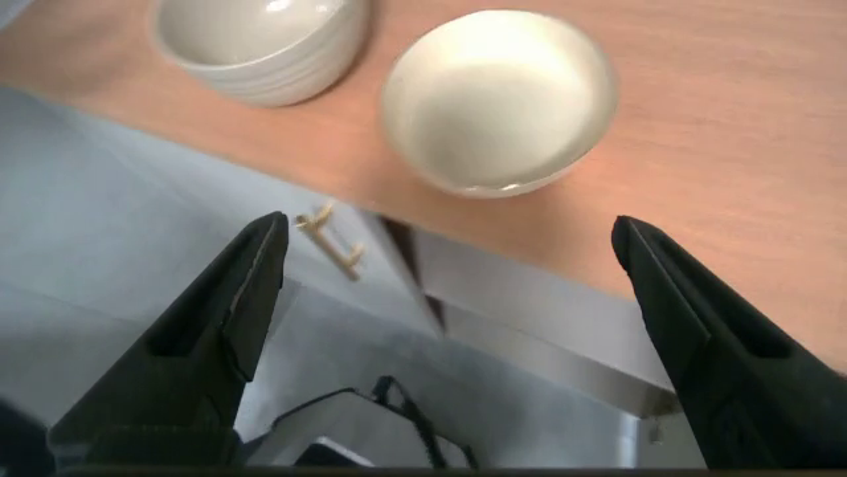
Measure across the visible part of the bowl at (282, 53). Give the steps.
Actual size ~ 11.9 cm
Edges: (164, 53), (357, 53)
Apparent size = 357 - 164 = 193 px
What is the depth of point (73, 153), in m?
0.522
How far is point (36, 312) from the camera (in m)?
0.552
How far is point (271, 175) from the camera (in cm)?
29.4
